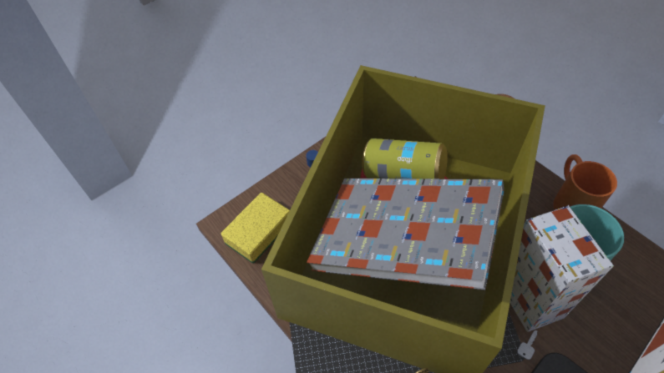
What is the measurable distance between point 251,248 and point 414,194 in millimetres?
282

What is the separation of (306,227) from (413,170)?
0.184 m

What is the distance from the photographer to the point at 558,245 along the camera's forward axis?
0.636 meters

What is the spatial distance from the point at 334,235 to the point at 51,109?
1.353 metres

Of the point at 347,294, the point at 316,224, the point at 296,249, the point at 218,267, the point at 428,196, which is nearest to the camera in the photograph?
the point at 347,294

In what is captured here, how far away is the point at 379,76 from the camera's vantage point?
2.776 feet

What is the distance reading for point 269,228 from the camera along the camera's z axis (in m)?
0.831

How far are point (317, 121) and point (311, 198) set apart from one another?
1.484 metres

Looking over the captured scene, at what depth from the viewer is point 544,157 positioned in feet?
6.714

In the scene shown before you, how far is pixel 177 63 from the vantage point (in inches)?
96.52

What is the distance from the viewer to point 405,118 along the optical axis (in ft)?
2.966

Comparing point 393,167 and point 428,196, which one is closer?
point 428,196

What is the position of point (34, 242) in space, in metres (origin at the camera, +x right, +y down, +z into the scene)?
(-1.118, 0.211, 1.894)

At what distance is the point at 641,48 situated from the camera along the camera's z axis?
2397 mm

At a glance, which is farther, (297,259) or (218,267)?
(218,267)

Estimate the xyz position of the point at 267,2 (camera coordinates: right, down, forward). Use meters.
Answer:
(-0.342, -0.976, 2.704)

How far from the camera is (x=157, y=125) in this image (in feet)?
7.278
